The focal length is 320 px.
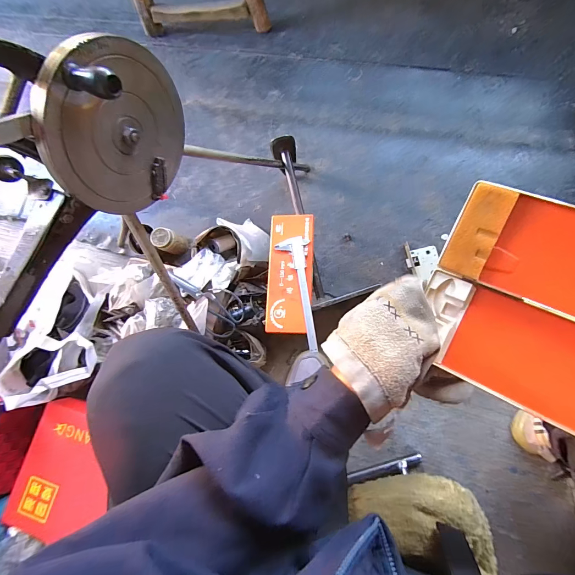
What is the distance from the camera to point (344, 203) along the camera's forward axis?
0.751m

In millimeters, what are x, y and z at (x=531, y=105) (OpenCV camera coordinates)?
(574, -428, 706)

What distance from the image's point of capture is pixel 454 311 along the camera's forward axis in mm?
299

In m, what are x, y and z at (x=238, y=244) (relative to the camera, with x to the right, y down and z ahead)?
(-0.100, -0.090, 0.658)

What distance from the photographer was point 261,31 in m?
0.841

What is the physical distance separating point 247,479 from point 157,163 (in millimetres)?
351

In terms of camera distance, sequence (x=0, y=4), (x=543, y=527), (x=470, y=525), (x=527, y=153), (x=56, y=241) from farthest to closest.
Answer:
(x=0, y=4), (x=527, y=153), (x=543, y=527), (x=470, y=525), (x=56, y=241)

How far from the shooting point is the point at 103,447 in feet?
1.003

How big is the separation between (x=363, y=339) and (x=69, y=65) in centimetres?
34.0

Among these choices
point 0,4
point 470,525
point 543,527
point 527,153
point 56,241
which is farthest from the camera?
point 0,4

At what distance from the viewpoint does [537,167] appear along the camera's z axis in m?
0.694

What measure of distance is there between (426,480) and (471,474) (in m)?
0.265

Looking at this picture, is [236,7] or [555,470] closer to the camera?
[555,470]

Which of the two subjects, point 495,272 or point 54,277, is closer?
point 495,272

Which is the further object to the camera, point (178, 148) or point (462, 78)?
point (462, 78)

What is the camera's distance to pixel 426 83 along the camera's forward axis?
2.492 ft

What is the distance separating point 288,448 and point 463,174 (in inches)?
29.04

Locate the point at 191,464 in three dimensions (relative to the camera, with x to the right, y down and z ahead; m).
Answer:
(-0.081, 0.150, 0.275)

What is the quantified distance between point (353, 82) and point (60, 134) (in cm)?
73.7

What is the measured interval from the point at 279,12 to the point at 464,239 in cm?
90.1

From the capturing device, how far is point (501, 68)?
2.390 ft

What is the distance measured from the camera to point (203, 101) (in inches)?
33.14

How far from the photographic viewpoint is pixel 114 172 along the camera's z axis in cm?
34.7
